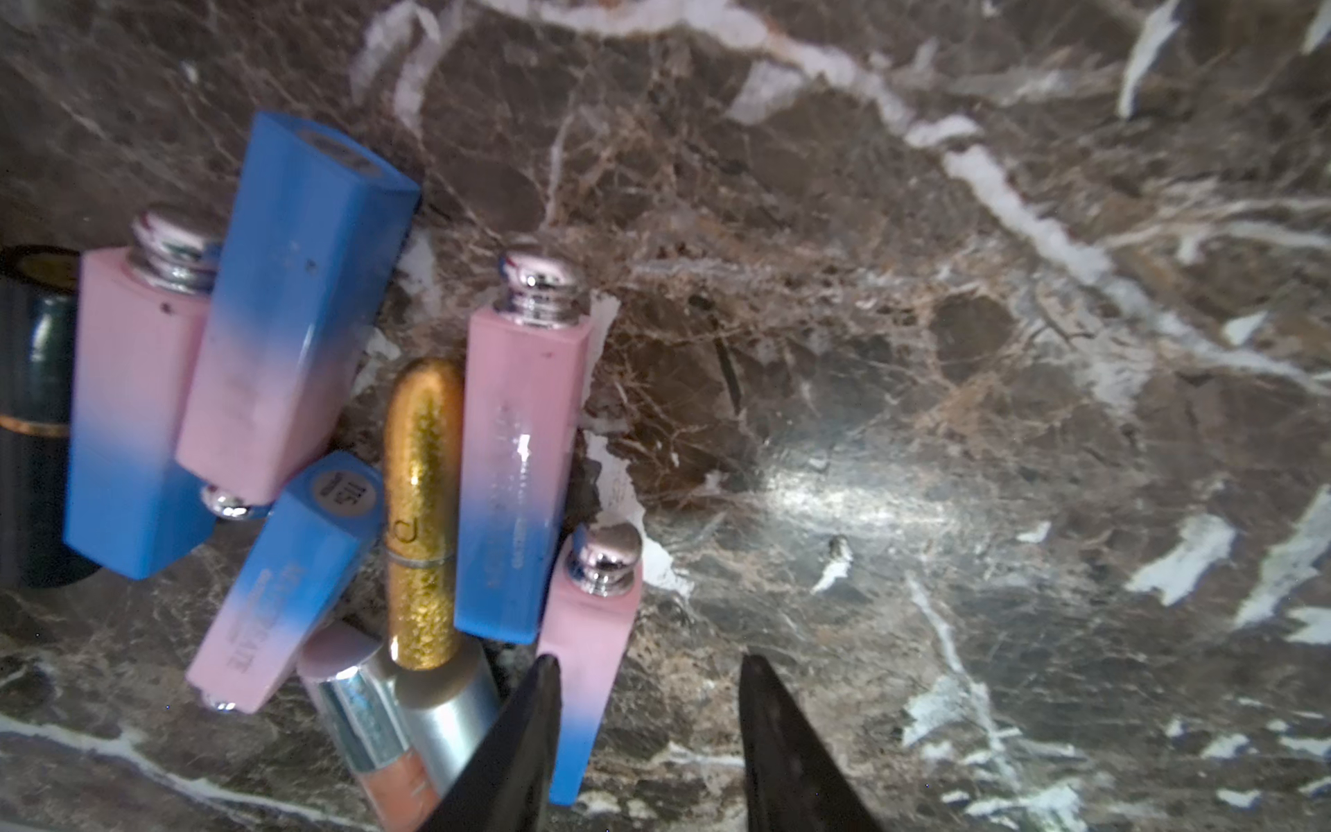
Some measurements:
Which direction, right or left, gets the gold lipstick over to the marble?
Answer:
right
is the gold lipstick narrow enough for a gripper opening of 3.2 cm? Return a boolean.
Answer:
True
